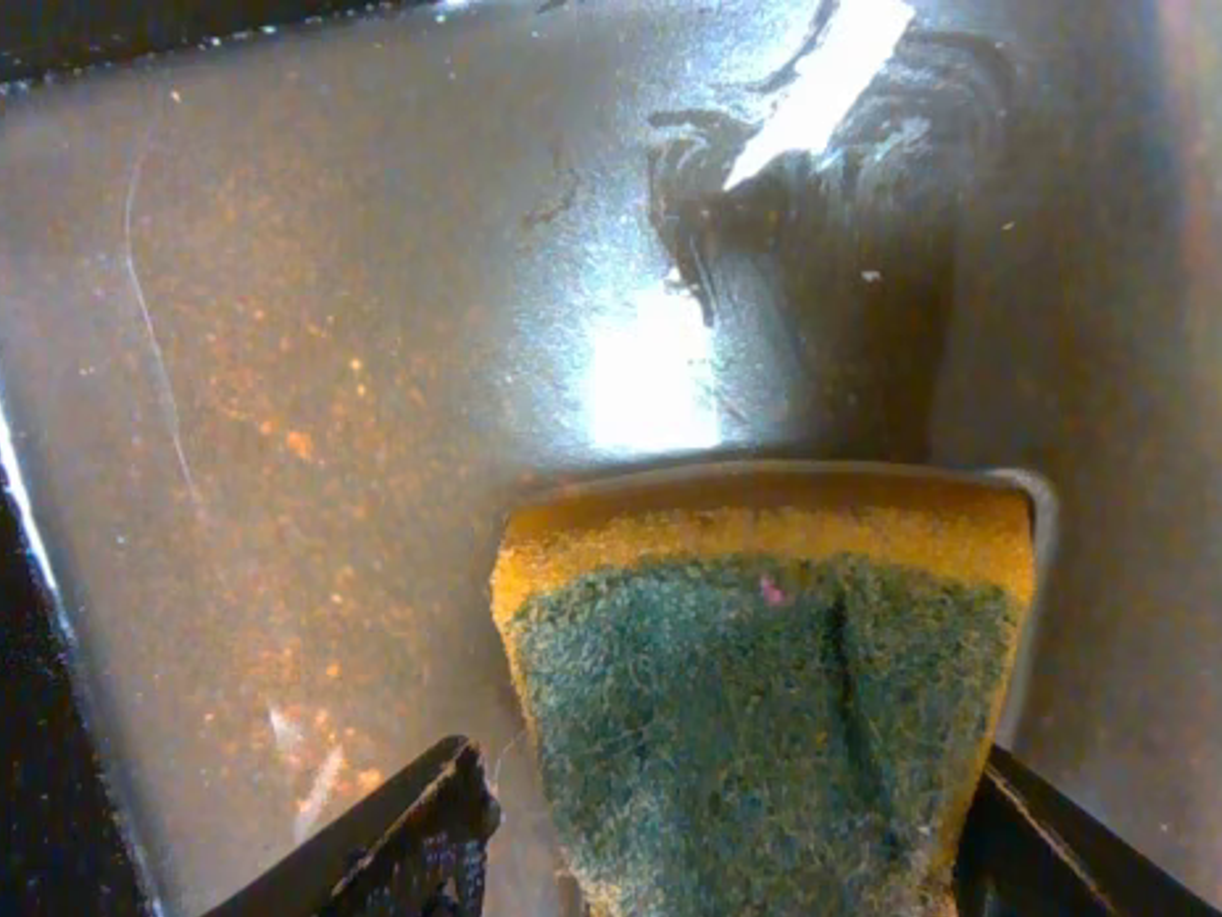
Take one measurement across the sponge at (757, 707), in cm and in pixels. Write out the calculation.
Actual size ≈ 4.5 cm
Opposite edges: (526, 710), (1000, 705)
Apparent size = √((1000 − 526)² + (710 − 705)²) = 474 px
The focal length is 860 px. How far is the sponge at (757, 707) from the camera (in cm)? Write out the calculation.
Distance = focal length × actual size ÷ apparent size = 860 × 4.5 ÷ 474 = 8.2 cm
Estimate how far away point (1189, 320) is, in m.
0.087
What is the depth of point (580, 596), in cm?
8.0
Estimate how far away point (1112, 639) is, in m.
0.096
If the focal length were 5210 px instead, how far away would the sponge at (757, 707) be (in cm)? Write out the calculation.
Distance = focal length × actual size ÷ apparent size = 5210 × 4.5 ÷ 474 = 49.5 cm
